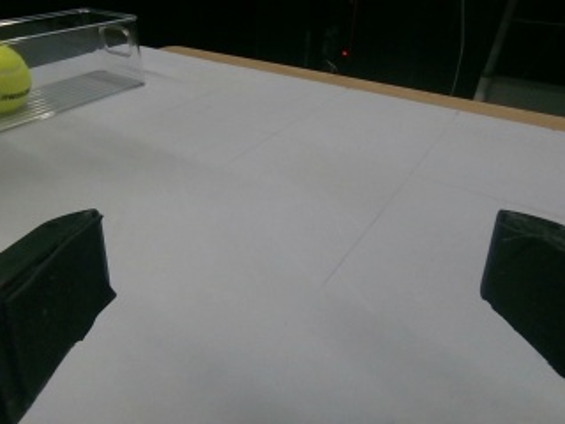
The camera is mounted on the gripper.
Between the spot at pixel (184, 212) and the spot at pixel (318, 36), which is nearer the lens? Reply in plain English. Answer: The spot at pixel (184, 212) is nearer the lens.
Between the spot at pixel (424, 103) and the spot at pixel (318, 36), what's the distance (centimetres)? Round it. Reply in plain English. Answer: It comes to 152 cm.
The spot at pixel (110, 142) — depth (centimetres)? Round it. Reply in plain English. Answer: 32 cm or so.
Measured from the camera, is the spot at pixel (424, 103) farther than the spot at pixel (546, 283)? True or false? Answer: true
